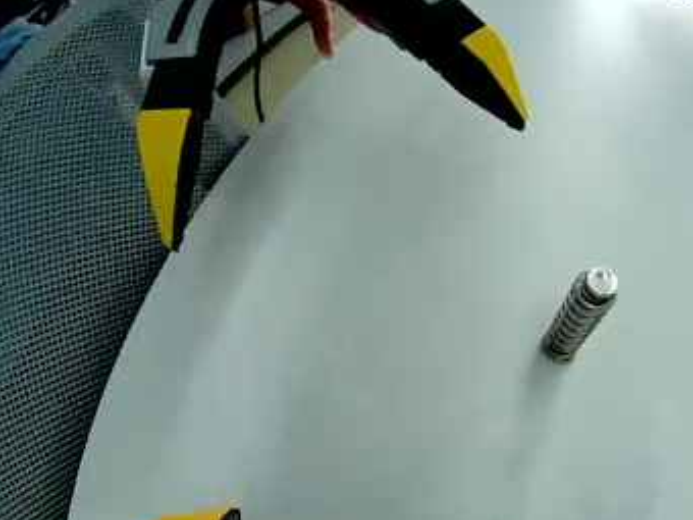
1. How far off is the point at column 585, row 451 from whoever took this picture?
14 cm
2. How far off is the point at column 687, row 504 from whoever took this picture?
12 cm
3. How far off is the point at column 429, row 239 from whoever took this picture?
21 cm
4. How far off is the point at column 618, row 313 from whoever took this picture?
17 cm
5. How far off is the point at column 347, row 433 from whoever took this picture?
17 cm
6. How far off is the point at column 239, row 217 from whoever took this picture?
24 cm
